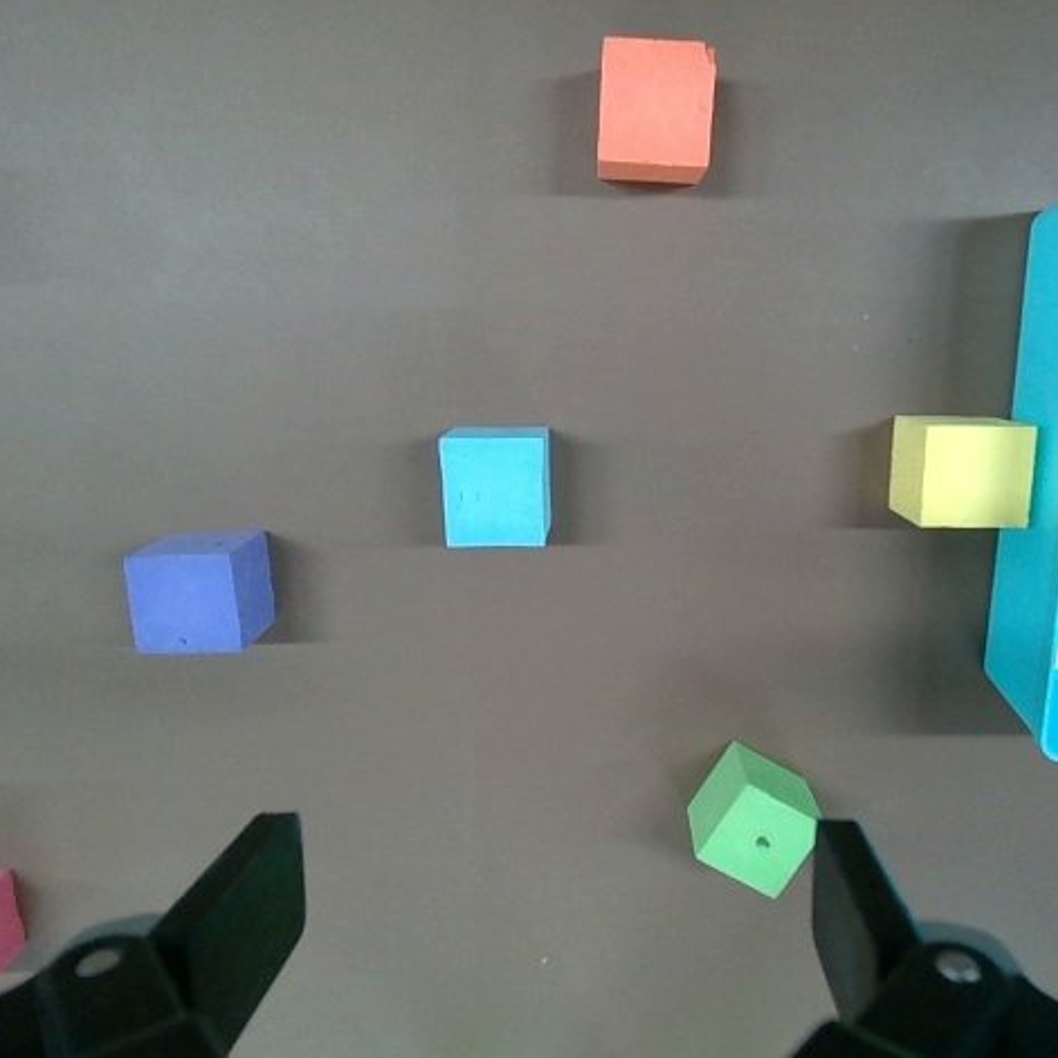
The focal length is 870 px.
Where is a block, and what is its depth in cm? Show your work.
Position in the image: (755, 812)
Endpoints: (725, 872), (782, 769)
Size in pixels = √((782 - 725)² + (872 - 769)²) = 118 px
True size ≈ 7.4 cm
Distance = focal length × true size / size in pixels = 870 × 7.4 / 118 = 54.6 cm
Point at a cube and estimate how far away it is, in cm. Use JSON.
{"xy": [201, 587], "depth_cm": 50.1}
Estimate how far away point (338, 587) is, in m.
0.564
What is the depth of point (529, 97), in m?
0.504
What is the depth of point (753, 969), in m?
0.633
